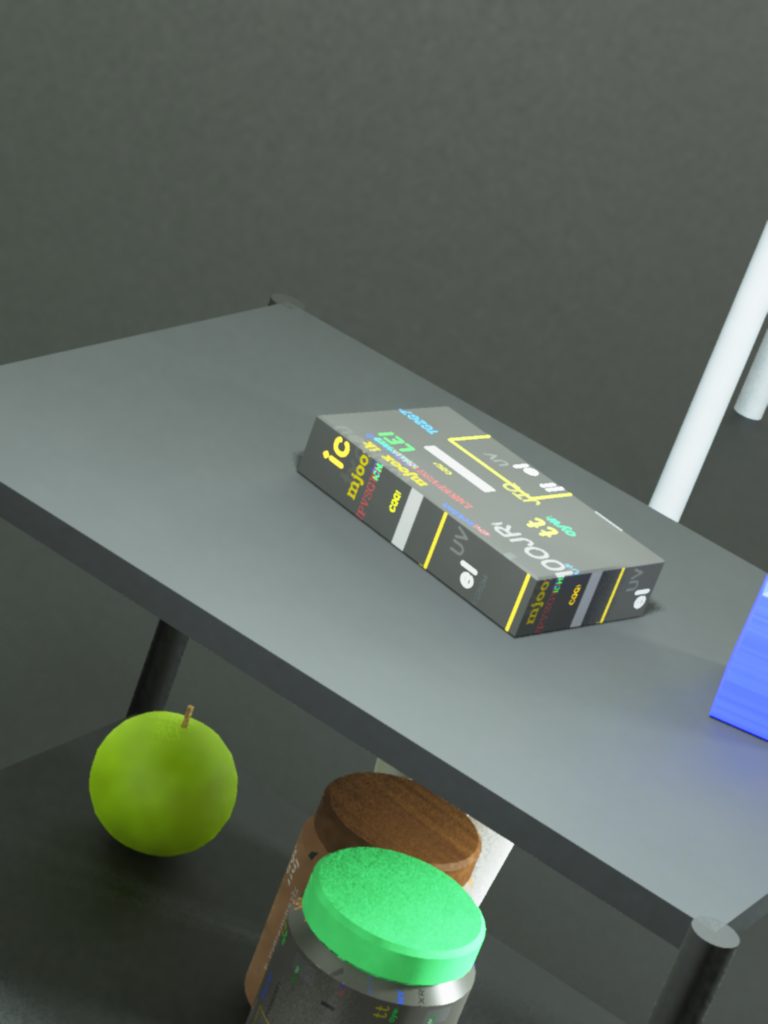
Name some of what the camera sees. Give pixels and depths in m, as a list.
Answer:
- box [480, 519]: 0.995 m

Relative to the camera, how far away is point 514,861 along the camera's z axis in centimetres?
173.7

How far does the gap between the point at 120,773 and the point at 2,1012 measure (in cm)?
13.6

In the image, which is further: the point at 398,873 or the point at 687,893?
the point at 398,873

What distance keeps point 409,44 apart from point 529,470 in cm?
249.5

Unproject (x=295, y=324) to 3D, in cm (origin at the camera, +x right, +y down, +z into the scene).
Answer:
(-3.8, -8.0, 118.2)

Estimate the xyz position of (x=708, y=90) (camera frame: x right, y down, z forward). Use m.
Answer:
(0.445, -0.578, 3.809)

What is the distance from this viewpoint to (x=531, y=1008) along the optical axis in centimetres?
116.8

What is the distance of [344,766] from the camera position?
1.773m

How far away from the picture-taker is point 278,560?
96.8 cm

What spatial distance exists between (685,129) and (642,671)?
2.655 metres

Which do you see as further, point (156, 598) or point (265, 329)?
point (265, 329)

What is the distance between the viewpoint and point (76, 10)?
311.6 cm

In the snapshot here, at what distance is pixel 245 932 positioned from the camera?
1.147 meters

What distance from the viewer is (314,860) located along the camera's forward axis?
1.060m

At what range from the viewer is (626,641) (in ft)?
3.298

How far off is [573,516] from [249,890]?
252mm
